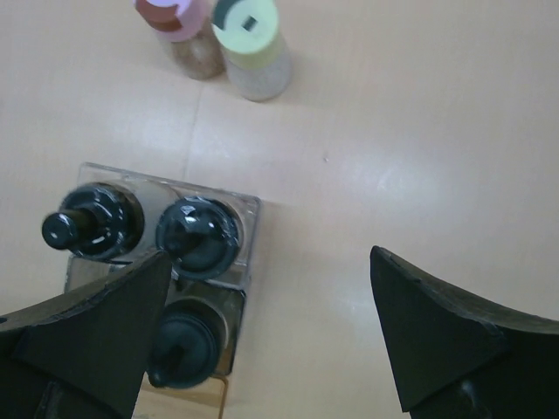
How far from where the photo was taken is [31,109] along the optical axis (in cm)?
35.6

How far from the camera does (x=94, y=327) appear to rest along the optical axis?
0.089 metres

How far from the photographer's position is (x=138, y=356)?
116 mm

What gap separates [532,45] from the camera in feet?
1.099

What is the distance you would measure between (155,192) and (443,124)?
28.1 cm

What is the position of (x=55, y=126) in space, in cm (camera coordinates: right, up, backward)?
(-23.5, 9.0, -35.6)

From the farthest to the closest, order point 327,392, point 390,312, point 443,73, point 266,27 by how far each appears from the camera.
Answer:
point 327,392, point 443,73, point 266,27, point 390,312

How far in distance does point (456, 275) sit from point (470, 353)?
318mm

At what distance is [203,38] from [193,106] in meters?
0.083

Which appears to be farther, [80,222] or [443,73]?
[443,73]

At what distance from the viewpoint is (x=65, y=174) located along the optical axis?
14.15 inches

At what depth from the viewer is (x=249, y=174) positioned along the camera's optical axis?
1.156 ft

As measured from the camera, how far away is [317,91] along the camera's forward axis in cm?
34.4

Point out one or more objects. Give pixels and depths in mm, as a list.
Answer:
- yellow-green-capped bottle (251, 42): 239 mm

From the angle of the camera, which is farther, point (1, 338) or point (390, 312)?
point (390, 312)

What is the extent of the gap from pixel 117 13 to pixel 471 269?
44.5cm

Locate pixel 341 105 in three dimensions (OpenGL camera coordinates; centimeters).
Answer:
(6.1, 10.7, -34.4)

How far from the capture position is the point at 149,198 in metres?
0.272
